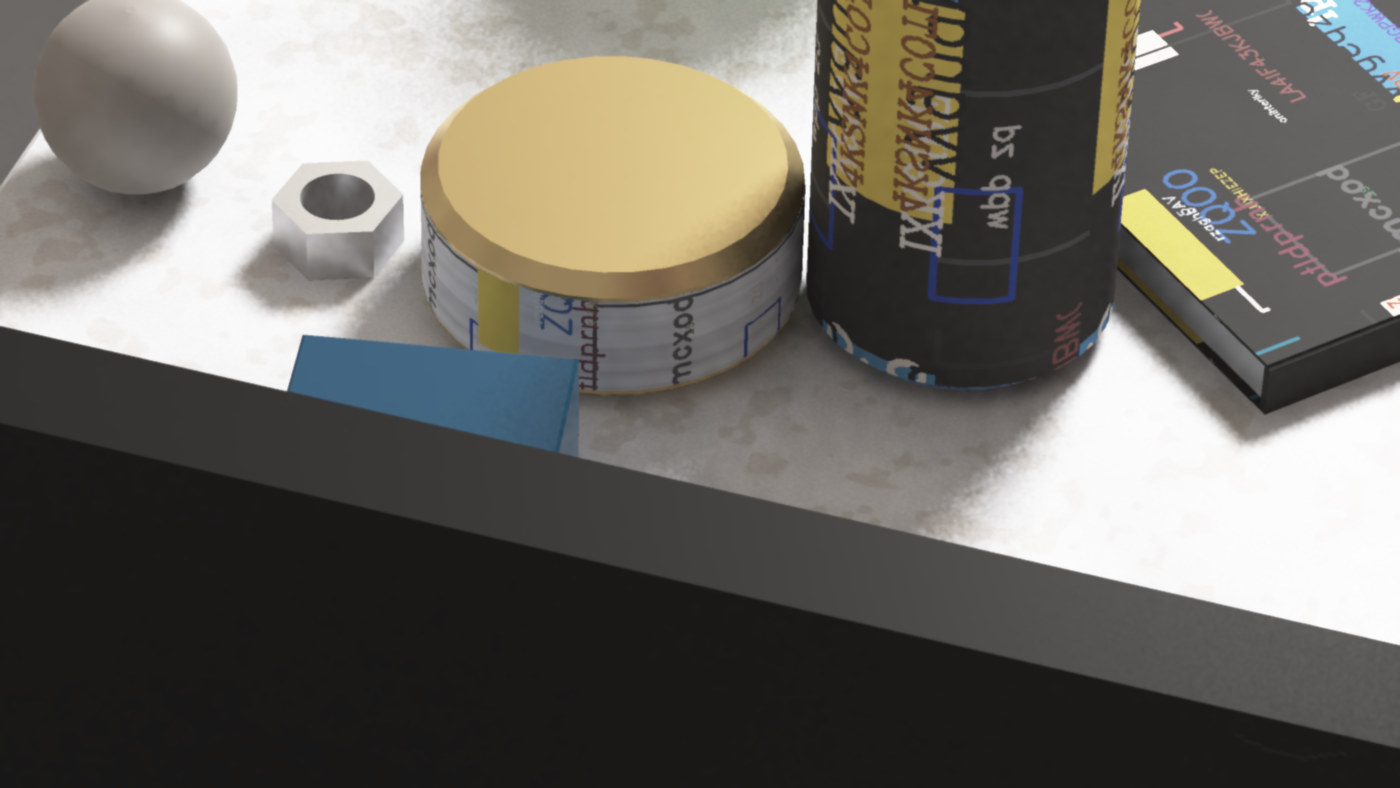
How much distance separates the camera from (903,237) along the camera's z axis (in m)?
1.130

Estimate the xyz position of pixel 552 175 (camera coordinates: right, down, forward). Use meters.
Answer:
(-0.032, -0.048, 1.159)

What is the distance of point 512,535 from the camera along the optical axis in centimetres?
74.2

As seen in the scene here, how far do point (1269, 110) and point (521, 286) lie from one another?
0.192m

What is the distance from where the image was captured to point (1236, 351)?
1.162m

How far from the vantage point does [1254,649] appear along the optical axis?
2.385 ft

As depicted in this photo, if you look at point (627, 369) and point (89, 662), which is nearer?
point (89, 662)

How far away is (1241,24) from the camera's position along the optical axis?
124.2cm

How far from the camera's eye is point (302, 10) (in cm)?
126.2

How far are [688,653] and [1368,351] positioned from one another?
44.6 centimetres

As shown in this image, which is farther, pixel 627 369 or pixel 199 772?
pixel 627 369

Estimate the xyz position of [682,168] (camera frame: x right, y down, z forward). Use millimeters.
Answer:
(-4, -49, 1162)

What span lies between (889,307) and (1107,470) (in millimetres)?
59

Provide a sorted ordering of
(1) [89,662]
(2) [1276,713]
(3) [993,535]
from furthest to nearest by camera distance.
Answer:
(3) [993,535] > (1) [89,662] > (2) [1276,713]

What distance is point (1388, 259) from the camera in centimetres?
117.6

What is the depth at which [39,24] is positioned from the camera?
9.278 ft

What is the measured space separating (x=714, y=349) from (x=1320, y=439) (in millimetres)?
133
